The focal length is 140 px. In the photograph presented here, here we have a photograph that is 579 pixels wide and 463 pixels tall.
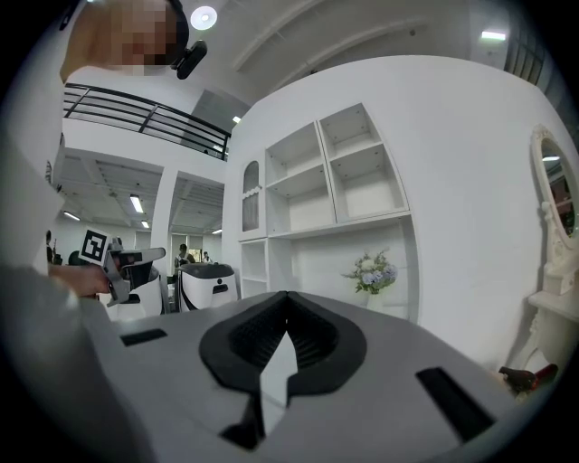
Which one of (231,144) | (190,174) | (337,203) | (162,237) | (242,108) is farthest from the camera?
(242,108)

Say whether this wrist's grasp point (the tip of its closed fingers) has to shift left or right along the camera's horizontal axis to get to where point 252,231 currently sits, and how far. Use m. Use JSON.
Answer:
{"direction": "left", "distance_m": 0.224}

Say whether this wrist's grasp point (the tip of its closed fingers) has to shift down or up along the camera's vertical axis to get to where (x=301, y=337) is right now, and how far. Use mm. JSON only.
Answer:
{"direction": "down", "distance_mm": 30}

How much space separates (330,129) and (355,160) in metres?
0.316

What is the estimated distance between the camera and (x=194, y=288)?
1.023m

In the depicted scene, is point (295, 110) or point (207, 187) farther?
point (207, 187)

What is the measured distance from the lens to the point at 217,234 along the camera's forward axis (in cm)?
619.2

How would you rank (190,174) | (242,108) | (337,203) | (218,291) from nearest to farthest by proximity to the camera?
1. (337,203)
2. (218,291)
3. (190,174)
4. (242,108)

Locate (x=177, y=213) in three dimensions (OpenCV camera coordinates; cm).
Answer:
(-333.6, -39.4, 342.8)

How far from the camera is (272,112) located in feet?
4.763

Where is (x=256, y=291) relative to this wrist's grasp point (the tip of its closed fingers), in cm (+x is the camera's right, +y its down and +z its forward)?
(-23.6, 43.1, 84.3)

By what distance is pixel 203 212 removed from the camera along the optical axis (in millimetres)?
3644

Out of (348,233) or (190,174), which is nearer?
(348,233)

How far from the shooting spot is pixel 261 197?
2.752ft

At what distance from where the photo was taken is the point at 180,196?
8.337ft

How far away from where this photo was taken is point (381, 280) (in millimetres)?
429

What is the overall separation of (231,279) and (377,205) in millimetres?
1425

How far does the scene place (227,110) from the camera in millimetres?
3487

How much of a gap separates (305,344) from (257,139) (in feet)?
6.474

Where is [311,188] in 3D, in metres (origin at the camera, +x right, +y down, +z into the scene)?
(0.152, -0.259, 0.892)

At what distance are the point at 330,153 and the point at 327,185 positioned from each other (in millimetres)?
233

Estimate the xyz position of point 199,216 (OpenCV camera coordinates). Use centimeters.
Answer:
(-283.5, -33.0, 387.2)

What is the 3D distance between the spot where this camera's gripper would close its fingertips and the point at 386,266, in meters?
0.541

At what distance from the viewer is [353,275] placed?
540 millimetres

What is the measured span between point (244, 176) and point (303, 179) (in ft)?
1.630

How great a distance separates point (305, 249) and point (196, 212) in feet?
12.765

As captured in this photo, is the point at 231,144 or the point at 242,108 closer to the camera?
the point at 231,144
